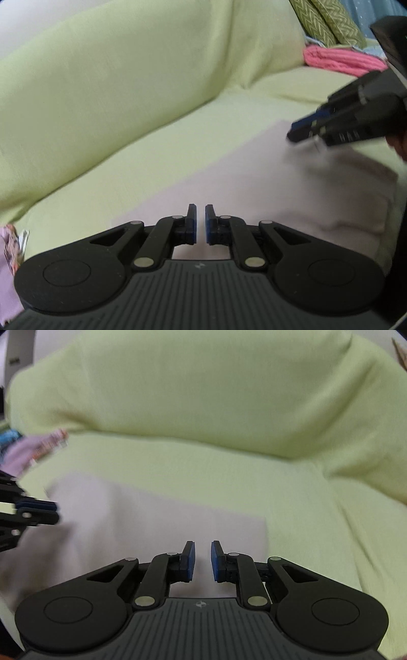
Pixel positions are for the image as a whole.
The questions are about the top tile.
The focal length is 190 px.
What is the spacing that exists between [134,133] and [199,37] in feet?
1.15

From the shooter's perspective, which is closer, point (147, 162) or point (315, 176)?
point (315, 176)

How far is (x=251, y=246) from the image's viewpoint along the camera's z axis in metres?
0.07

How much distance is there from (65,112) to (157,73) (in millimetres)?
268

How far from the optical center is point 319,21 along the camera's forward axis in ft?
1.74

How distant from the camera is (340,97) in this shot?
154 millimetres

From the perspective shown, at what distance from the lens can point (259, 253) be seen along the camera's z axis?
0.06 metres

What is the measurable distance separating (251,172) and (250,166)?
0.046 feet

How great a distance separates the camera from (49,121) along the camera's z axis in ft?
1.19

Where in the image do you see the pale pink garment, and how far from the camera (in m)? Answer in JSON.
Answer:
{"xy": [280, 190], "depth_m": 0.207}

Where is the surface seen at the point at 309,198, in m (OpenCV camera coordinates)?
(0.124, 0.041, 0.184)

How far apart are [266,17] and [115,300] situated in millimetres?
821

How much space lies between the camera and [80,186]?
15.00 inches

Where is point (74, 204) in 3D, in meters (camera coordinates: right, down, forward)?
(-0.260, 0.088, 0.326)

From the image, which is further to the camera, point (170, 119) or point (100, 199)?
point (170, 119)

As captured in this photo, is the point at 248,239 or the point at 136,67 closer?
the point at 248,239

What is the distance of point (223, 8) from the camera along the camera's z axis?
467 mm

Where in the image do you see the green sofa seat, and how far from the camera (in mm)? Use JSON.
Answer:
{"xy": [152, 165], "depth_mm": 356}

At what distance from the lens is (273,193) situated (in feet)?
0.68
